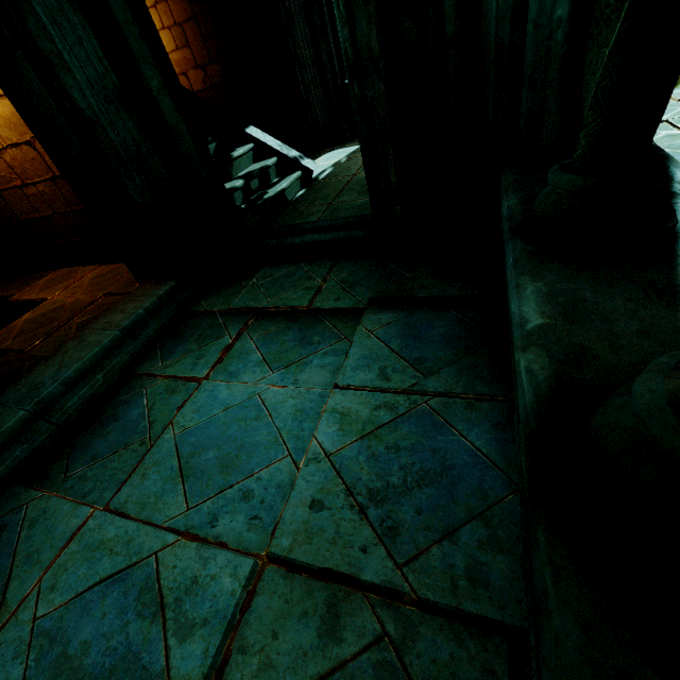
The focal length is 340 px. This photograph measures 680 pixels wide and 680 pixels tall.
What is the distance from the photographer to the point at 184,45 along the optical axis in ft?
24.0

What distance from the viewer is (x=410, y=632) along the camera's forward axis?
3.63ft

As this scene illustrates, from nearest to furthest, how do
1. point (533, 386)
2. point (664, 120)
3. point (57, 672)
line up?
point (533, 386) → point (57, 672) → point (664, 120)

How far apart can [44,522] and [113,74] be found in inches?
121

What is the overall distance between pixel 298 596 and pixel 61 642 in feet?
3.07

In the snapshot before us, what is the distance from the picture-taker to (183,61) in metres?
7.52

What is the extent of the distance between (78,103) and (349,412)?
309cm

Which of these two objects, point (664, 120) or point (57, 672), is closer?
point (57, 672)

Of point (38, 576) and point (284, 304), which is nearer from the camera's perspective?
point (38, 576)

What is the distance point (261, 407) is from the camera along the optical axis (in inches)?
80.3

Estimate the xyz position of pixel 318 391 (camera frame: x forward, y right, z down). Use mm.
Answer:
(2027, -130, 307)

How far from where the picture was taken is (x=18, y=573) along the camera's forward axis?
1561 millimetres

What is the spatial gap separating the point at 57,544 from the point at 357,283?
243cm

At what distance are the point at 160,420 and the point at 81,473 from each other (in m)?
0.50

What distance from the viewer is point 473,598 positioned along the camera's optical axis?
110 centimetres

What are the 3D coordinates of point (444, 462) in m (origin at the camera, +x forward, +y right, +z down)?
(1.47, 0.45, 0.53)

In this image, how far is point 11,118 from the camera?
11.7 feet

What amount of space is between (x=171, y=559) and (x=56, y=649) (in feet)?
1.50

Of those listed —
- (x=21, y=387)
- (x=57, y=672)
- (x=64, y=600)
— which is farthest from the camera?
(x=21, y=387)

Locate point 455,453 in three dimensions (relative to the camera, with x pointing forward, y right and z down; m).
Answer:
(1.49, 0.50, 0.50)

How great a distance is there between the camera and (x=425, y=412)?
1.68 meters

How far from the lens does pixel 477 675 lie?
1000 millimetres

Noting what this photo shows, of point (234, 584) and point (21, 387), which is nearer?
point (234, 584)
